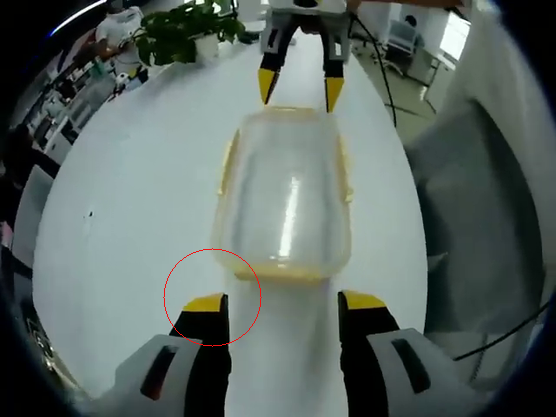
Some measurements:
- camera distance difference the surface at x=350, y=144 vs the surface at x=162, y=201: 4.0 centimeters.
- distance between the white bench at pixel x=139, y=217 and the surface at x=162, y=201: 5.0 centimeters.
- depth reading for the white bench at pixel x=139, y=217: 21.7 centimeters.
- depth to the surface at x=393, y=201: 22.7 centimeters.
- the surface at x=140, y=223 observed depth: 21.3 centimeters.
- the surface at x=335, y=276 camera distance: 18.9 centimeters.
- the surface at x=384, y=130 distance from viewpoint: 28.7 centimeters.
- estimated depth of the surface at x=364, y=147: 26.7 centimeters.
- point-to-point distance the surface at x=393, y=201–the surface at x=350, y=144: 11.2 centimeters.
